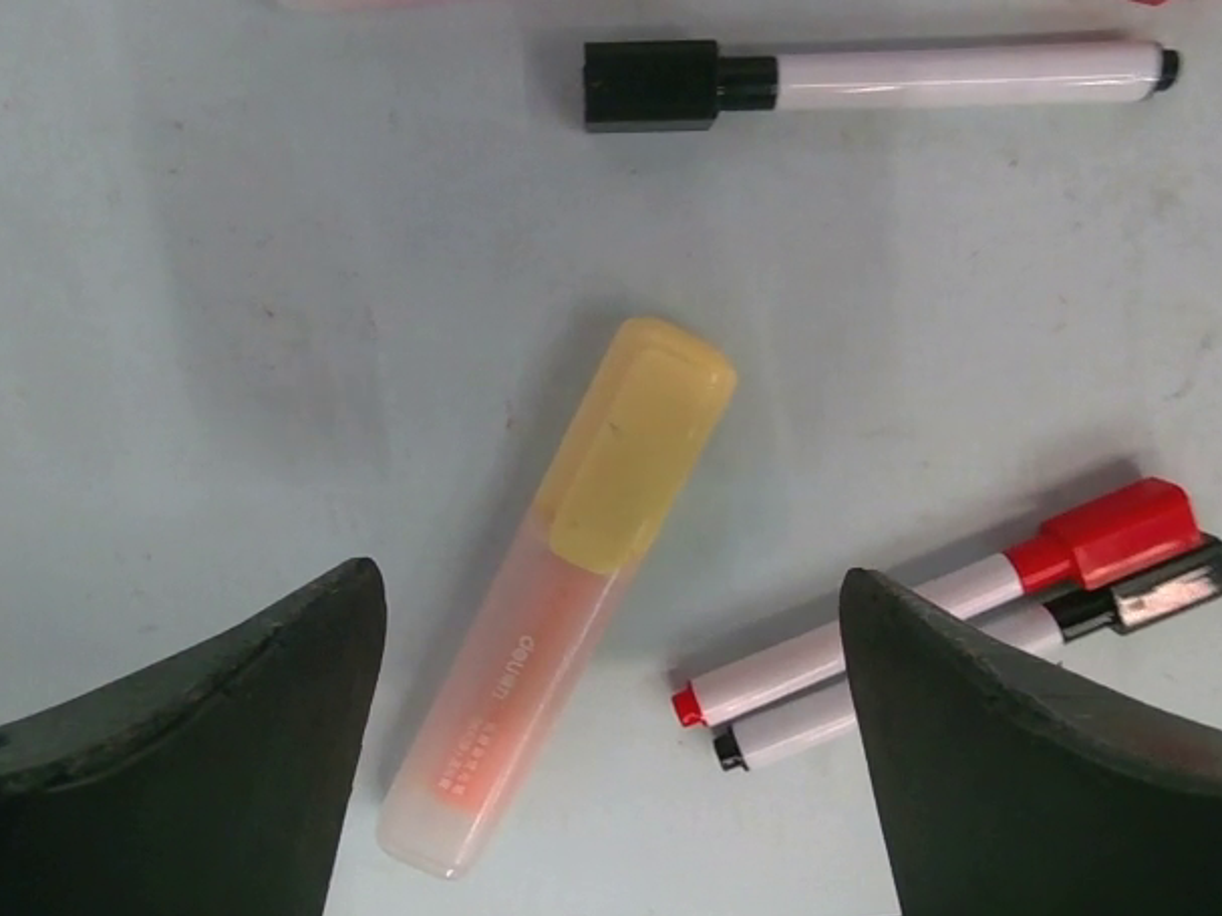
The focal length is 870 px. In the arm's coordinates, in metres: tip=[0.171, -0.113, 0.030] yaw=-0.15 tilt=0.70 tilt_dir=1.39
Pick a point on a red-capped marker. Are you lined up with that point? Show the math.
Red-capped marker: at (1130, 528)
Going straight down, the gripper lands at: (606, 572)
Error right in the picture: about 0.098 m
Error up in the picture: about 0.006 m
Picture right, in the arm's axes = (cos(yaw), sin(yaw)) = (cos(-0.15), sin(-0.15)) = (0.989, -0.149)
Picture up, in the arm's axes = (-sin(yaw), cos(yaw)) = (0.149, 0.989)
Move = error right * picture right + error up * picture up = 0.098 * (0.989, -0.149) + 0.006 * (0.149, 0.989) = (0.098, -0.009) m
Target = tip + move = (0.171, -0.113) + (0.098, -0.009) = (0.269, -0.122) m
Distance to move = sqrt(0.098^2 + (-0.009)^2) = 0.098 m
Lined up (within 0.02 m)? 0.098 >= 0.02, so no
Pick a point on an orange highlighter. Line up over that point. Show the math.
Orange highlighter: at (663, 383)
Going straight down, the gripper lands at: (606, 572)
Error right in the picture: about 0.010 m
Error up in the picture: about 0.035 m
Picture right, in the arm's axes = (cos(yaw), sin(yaw)) = (cos(-0.15), sin(-0.15)) = (0.989, -0.149)
Picture up, in the arm's axes = (-sin(yaw), cos(yaw)) = (0.149, 0.989)
Move = error right * picture right + error up * picture up = 0.010 * (0.989, -0.149) + 0.035 * (0.149, 0.989) = (0.015, 0.033) m
Target = tip + move = (0.171, -0.113) + (0.015, 0.033) = (0.186, -0.080) m
Distance to move = sqrt(0.015^2 + 0.033^2) = 0.036 m
Lined up to begin with (within 0.02 m)? 0.036 >= 0.02, so no
